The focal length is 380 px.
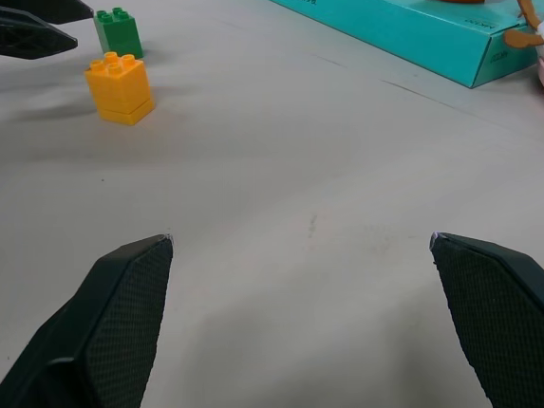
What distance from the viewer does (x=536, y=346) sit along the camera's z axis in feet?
0.207

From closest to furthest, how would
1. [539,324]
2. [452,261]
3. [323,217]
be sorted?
1. [539,324]
2. [452,261]
3. [323,217]

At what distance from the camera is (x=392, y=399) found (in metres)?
0.114

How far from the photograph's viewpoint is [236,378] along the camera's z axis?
0.410 ft

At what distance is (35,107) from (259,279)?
0.238 meters

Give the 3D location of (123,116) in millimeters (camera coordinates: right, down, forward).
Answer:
(-105, -62, 267)

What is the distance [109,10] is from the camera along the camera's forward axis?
0.470m

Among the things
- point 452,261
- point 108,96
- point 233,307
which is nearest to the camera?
point 452,261

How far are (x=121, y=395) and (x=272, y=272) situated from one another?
0.344 feet

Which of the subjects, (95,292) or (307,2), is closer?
(95,292)

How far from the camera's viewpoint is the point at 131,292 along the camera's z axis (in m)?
0.071

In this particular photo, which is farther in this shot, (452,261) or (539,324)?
(452,261)

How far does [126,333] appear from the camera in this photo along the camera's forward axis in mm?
69

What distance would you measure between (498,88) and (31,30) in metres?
0.336

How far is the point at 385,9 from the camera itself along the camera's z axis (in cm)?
36.2

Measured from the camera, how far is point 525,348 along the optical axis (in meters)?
0.066

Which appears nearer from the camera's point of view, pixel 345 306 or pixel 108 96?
pixel 345 306

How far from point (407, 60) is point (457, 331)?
1.069 ft

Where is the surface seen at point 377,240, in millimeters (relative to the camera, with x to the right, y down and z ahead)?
(50, 17, 181)

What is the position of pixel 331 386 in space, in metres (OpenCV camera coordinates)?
(0.020, 0.060, 0.123)

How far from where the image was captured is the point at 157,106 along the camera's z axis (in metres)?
0.291

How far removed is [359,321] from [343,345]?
0.013 meters

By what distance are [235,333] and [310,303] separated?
3.3 centimetres
